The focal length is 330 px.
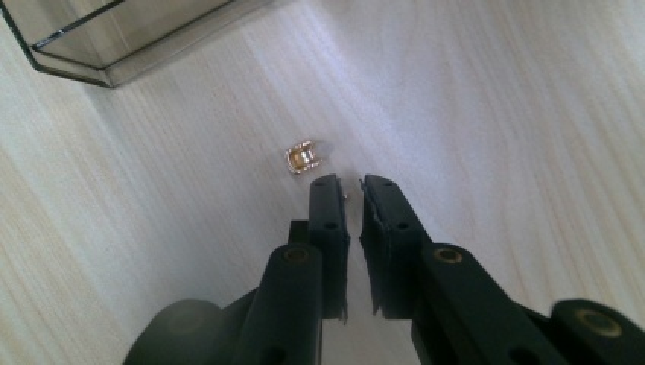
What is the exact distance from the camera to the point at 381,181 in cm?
9.3

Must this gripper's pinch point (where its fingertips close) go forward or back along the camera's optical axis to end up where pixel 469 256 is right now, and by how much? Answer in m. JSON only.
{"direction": "back", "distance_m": 0.044}

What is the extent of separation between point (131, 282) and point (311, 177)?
78mm

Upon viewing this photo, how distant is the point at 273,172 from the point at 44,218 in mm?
84

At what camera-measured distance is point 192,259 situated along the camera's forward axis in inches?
4.80

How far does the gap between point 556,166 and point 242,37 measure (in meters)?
0.124

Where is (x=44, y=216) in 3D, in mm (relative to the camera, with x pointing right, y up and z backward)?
(-100, -13, -119)

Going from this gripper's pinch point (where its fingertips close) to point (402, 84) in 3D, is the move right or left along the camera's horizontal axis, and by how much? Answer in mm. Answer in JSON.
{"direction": "right", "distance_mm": 20}

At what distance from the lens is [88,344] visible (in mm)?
125

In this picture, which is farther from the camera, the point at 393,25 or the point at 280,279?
the point at 393,25

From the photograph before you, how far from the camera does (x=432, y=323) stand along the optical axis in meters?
0.065

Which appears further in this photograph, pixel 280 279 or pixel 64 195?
pixel 64 195

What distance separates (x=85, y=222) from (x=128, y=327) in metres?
0.043

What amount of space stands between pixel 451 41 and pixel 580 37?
0.047 m

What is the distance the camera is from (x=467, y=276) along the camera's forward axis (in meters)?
0.063

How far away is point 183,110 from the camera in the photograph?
116 mm

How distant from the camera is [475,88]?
11.9cm

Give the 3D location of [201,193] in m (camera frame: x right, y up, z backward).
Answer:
(-0.044, -0.004, -0.120)

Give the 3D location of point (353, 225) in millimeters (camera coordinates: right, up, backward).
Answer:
(11, -15, -114)

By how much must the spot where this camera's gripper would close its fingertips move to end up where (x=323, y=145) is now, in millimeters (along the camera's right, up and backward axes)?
(-8, 20, -7)

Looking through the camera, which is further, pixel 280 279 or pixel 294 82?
pixel 294 82

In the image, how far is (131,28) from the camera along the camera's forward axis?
101mm

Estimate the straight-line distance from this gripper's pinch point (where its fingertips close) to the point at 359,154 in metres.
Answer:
0.019

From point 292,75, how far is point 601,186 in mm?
123

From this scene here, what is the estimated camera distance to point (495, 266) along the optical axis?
127 mm
